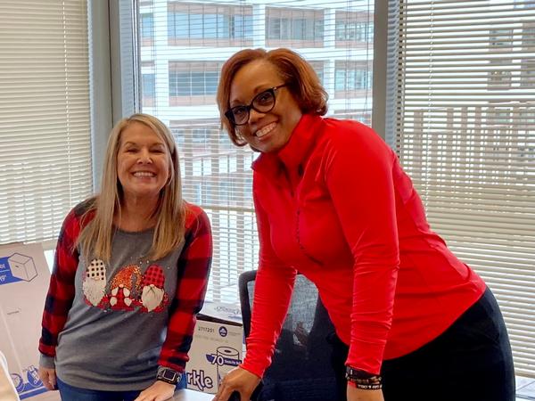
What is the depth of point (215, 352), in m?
2.664
